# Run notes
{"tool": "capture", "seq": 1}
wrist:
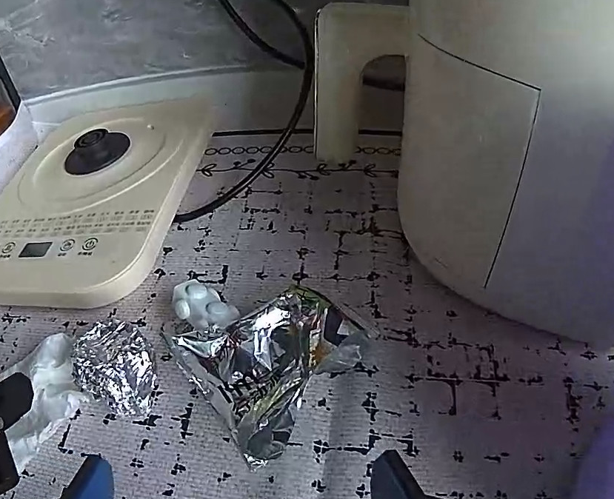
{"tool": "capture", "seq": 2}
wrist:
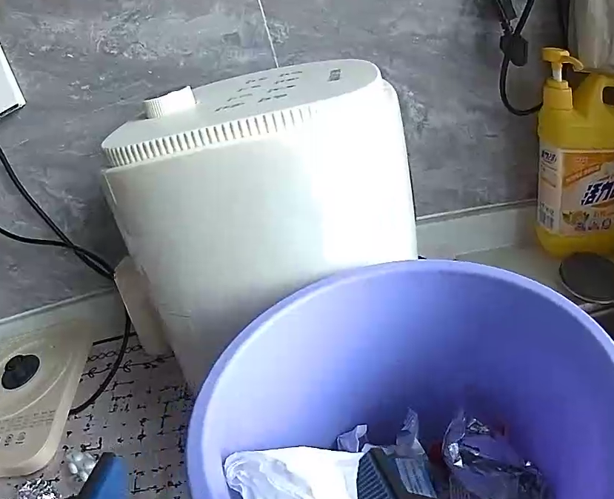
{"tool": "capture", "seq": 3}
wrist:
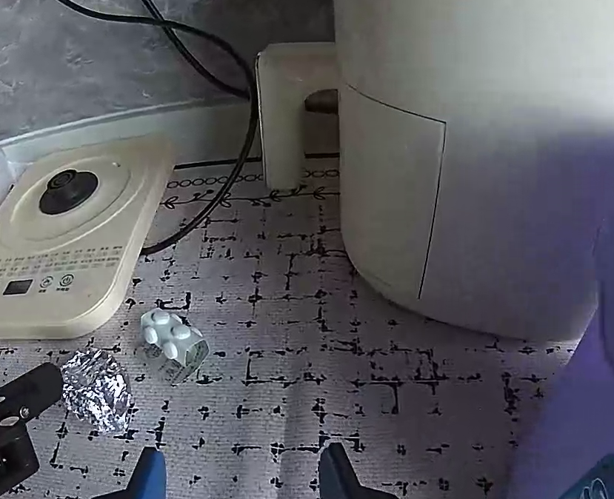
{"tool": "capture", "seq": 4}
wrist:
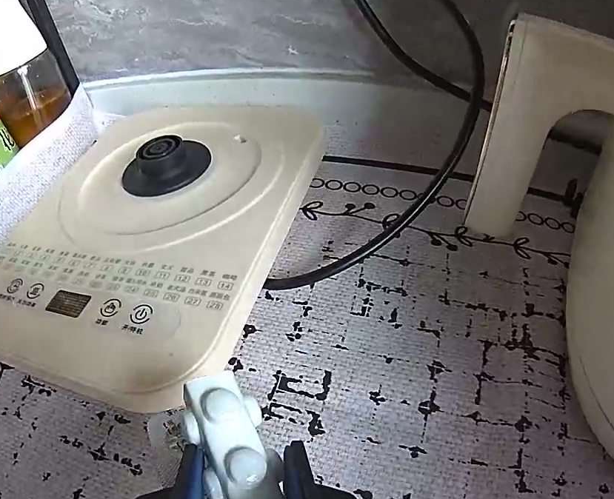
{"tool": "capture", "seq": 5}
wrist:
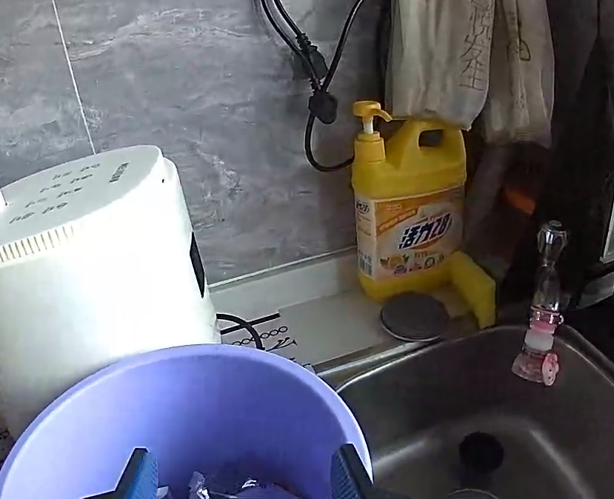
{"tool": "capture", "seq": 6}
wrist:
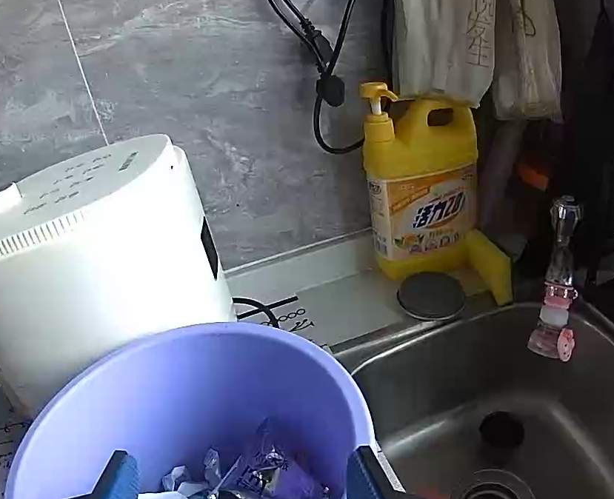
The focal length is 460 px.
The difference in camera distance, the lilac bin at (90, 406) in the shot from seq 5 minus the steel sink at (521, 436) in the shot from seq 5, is -27.3 cm.
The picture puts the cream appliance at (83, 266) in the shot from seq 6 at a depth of 25.7 cm.
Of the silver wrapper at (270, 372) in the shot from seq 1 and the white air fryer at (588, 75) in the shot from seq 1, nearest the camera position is the white air fryer.
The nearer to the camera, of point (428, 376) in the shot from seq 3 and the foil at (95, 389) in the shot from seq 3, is the foil at (95, 389) in the shot from seq 3.
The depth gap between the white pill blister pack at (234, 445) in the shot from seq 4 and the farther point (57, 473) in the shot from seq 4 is 5.0 cm.
